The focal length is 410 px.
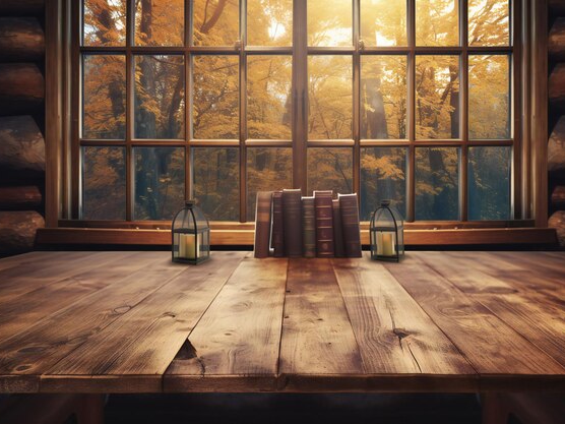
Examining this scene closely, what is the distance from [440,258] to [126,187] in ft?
5.55

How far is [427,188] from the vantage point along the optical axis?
231cm

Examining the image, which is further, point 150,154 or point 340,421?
point 150,154

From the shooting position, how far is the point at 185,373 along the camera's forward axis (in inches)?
25.6

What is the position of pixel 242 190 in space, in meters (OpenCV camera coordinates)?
(-0.22, -0.12, 2.24)

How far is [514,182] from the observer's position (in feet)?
7.28

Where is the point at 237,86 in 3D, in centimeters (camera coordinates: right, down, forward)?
(-25, -71, 231)

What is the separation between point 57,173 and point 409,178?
1910 millimetres

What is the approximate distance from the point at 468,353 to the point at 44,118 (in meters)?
2.33

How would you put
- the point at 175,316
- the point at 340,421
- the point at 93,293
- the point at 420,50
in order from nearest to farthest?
the point at 175,316 < the point at 93,293 < the point at 340,421 < the point at 420,50

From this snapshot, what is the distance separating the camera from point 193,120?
7.63 ft

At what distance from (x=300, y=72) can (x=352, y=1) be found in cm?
49

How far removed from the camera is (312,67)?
228 centimetres

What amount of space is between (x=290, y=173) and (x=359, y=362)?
1.66m

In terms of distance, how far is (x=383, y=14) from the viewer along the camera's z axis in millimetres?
2263

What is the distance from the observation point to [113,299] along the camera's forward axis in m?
1.10

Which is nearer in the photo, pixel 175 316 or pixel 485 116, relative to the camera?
pixel 175 316

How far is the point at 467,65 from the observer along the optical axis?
2231mm

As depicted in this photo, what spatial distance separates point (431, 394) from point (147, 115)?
2.07m

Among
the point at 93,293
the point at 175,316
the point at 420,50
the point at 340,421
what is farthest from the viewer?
the point at 420,50

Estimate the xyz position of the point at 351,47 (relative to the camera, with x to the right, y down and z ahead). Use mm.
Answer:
(378, -905, 2220)

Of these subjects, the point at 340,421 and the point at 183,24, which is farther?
the point at 183,24

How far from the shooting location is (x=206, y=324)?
2.89 ft
